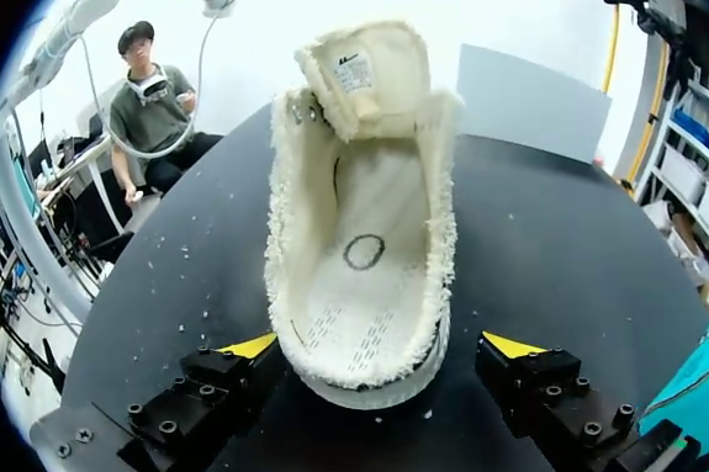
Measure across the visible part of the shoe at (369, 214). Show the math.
Real span: about 7.5 cm
Opposite edges: (270, 210), (454, 219)
Apparent span = sqrt((454 - 270)^2 + (219 - 210)^2) = 184 px
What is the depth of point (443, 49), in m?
1.098
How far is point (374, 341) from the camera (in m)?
0.112
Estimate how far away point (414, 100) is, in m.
0.154
